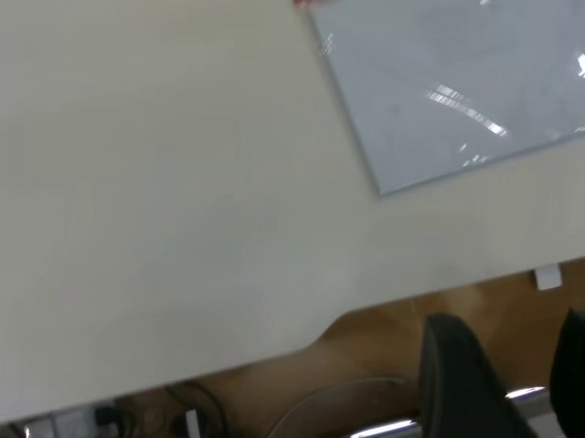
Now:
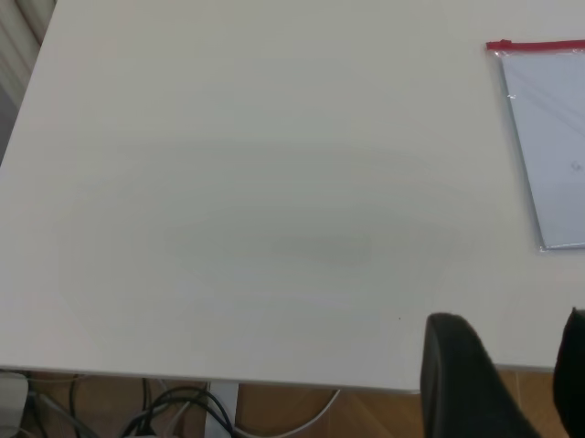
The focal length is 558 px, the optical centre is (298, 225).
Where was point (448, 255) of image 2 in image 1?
[302, 223]
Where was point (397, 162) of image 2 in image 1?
[236, 143]
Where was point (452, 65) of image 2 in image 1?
[265, 25]
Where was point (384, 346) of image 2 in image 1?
[265, 323]
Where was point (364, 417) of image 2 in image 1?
hidden
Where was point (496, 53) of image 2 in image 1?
[302, 5]
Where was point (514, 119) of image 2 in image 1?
[333, 72]
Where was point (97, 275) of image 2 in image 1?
out of view
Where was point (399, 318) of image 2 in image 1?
[273, 293]
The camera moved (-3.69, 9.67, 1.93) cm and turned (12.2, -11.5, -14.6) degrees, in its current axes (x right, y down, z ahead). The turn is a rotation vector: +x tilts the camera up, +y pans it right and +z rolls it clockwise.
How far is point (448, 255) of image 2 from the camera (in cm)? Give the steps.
In image 1: (302, 223)
Lens distortion: small
With the camera's turn undone = (302, 223) rotated by (-12.2, 11.5, 14.6) degrees = (401, 360)
Disparity in y = 360 - 255 = 105 px
Pixels from centre = 360 - 225 = 135 px
Depth = (focal length · move down - pixels from centre · move ahead) / disparity = (558 · 9.67 - 135 · 1.93) / 105 = (5395.86 - 260.55) / 105 = 5135.31 / 105 = 48.9 cm
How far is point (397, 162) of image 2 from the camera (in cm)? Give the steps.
In image 1: (236, 143)
Lens distortion: small
With the camera's turn undone = (236, 143) rotated by (-12.2, 11.5, 14.6) degrees = (355, 263)
Disparity in y = 263 - 162 = 101 px
Pixels from centre = 263 - 225 = 38 px
Depth = (focal length · move down - pixels from centre · move ahead) / disparity = (558 · 9.67 - 38 · 1.93) / 101 = (5395.86 - 73.34) / 101 = 5322.52 / 101 = 52.7 cm
